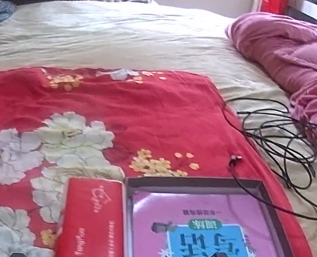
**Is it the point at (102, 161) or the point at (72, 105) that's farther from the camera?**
point at (72, 105)

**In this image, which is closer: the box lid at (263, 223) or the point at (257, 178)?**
box lid at (263, 223)

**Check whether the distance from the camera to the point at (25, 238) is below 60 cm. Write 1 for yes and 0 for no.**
1

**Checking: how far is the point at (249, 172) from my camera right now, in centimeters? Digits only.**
51.2

